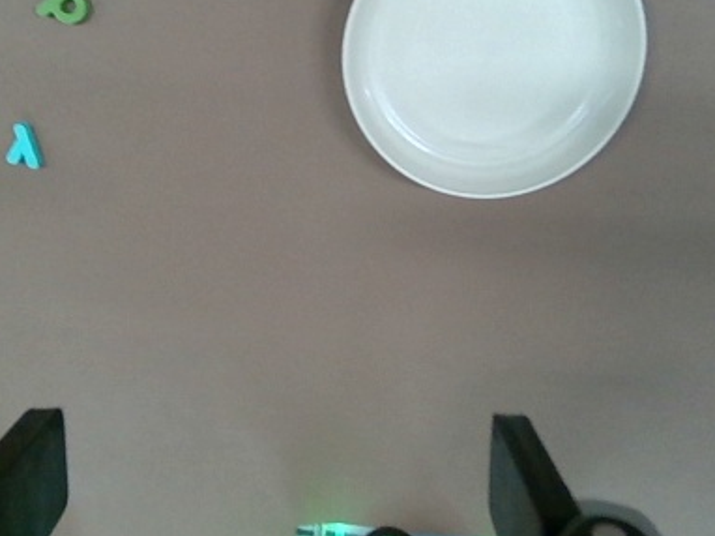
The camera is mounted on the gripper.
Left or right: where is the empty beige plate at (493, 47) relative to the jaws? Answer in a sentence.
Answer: In the photo, the empty beige plate at (493, 47) is found to the right of the gripper.
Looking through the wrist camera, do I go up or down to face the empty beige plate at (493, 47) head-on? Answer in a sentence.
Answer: For the fingers to point right at the empty beige plate at (493, 47), the wrist-cam view says move up.
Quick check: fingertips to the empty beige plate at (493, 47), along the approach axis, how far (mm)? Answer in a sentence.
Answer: To be level with the empty beige plate at (493, 47), the gripper must still advance 345 mm.
